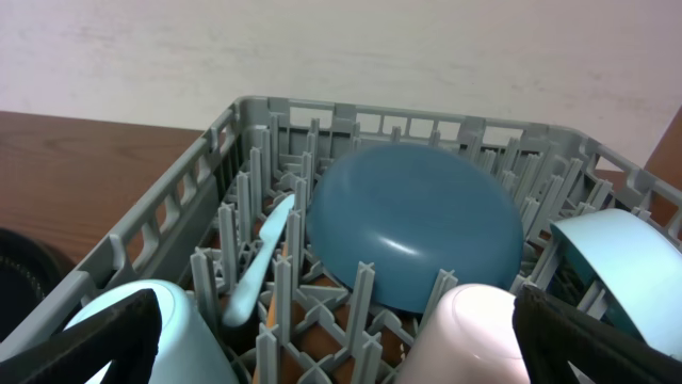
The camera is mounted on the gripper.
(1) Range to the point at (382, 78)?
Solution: 55.6 cm.
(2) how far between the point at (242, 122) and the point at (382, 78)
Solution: 23.7 cm.
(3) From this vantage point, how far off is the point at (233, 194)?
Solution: 41.8 cm.
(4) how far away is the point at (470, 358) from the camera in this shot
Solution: 15.7 cm.
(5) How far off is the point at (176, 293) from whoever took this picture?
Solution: 17.1 cm.
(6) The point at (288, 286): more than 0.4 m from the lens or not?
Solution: No.
